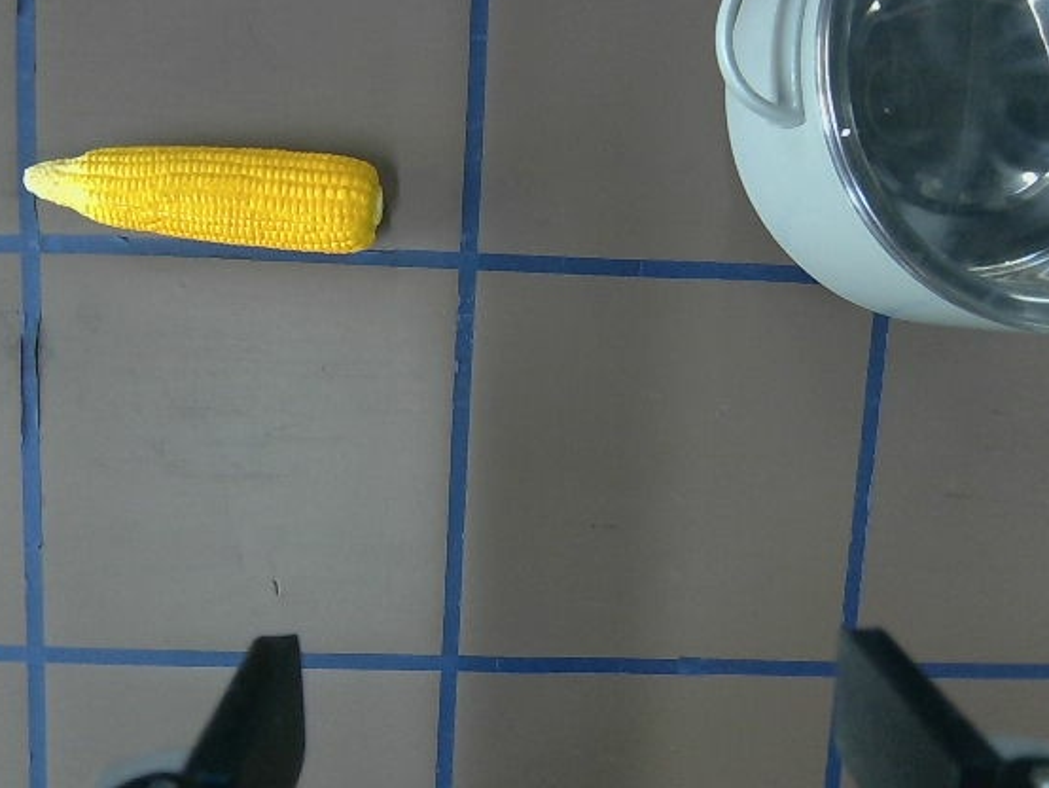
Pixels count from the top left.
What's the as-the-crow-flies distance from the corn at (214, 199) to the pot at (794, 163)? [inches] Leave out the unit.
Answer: 10.9
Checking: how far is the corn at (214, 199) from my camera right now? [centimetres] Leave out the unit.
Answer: 43.8
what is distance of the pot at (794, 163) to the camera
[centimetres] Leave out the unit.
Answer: 39.2
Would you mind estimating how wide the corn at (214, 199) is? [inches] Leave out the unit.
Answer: 1.9
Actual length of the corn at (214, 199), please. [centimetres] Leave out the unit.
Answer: 18.7
